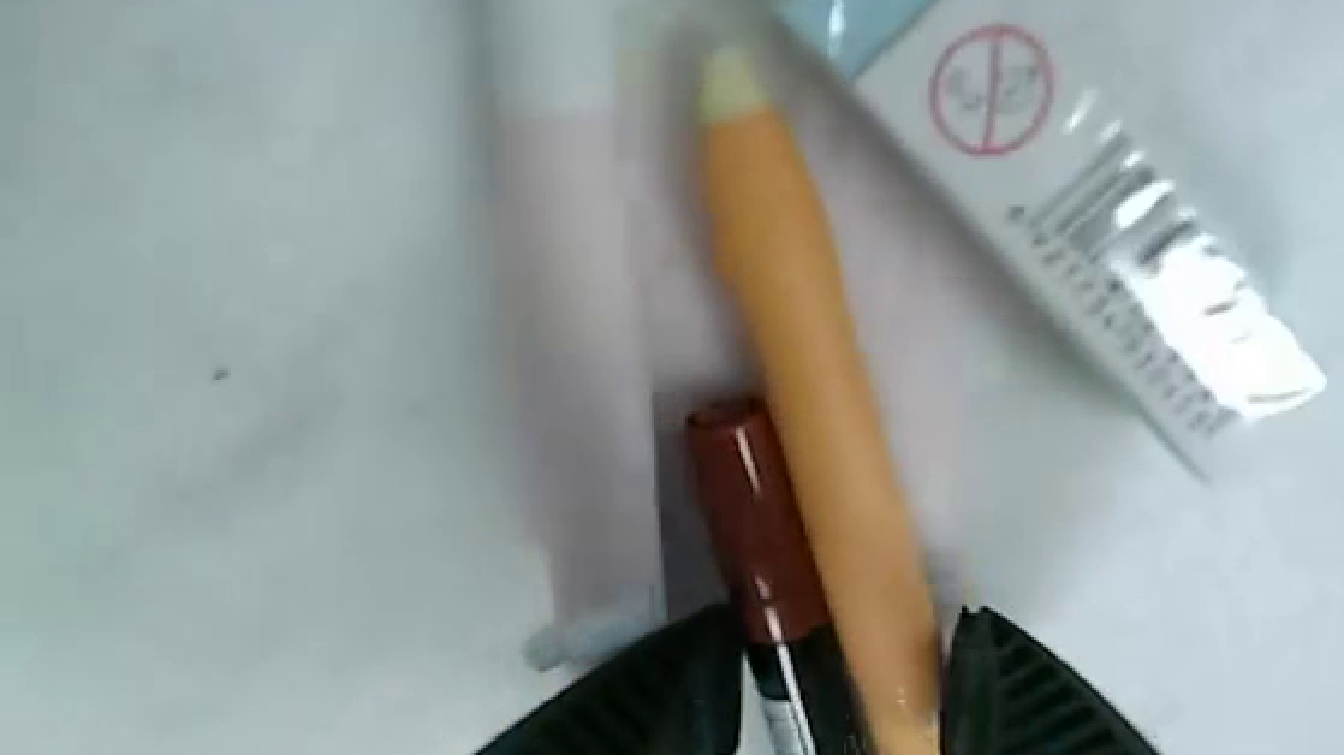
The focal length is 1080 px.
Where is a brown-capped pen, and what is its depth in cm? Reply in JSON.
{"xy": [751, 518], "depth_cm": 12.4}
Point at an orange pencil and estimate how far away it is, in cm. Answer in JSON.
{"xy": [806, 352], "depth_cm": 12.3}
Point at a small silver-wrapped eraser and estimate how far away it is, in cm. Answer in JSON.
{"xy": [1059, 181], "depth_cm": 11.5}
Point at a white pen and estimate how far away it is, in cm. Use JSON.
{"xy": [580, 253], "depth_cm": 13.0}
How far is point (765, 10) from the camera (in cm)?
12.1
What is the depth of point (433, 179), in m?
0.127
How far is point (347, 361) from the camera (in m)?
0.135
